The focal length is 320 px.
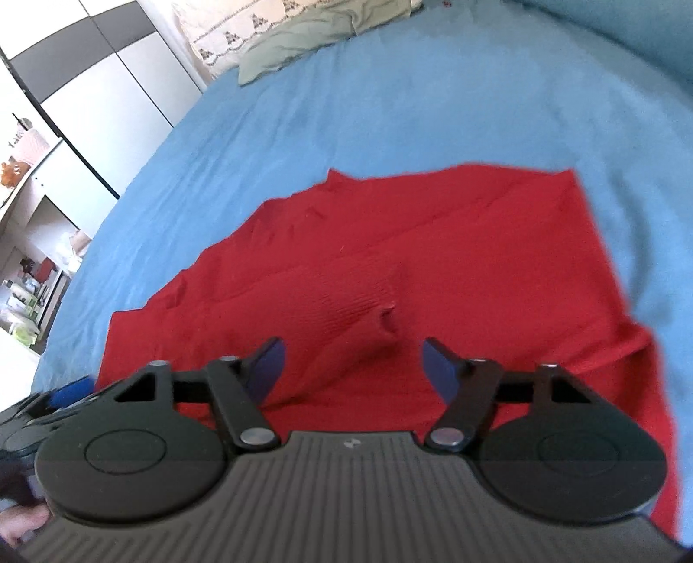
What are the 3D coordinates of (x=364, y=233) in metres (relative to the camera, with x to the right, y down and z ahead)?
(0.007, -0.030, 0.232)

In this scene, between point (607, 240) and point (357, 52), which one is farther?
point (357, 52)

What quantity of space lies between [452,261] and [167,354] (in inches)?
8.66

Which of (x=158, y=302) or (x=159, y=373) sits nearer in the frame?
(x=159, y=373)

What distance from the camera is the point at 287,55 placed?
2.554 feet

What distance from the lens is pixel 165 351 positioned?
0.221 m

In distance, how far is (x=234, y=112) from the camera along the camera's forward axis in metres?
0.677

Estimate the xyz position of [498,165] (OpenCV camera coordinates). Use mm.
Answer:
(114, -87, 226)

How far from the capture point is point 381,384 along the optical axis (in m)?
0.163

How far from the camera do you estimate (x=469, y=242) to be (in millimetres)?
189

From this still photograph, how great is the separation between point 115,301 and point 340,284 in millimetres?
355

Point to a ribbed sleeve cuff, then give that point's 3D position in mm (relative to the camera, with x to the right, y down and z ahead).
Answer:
(360,303), at (4, 17, 189)

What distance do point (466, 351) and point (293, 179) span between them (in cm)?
26.6

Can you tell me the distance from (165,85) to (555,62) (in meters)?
1.516

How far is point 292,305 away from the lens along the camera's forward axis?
20.2cm

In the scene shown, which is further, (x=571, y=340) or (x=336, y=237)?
(x=336, y=237)

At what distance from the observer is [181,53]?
115.4cm

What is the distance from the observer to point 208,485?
0.138 ft
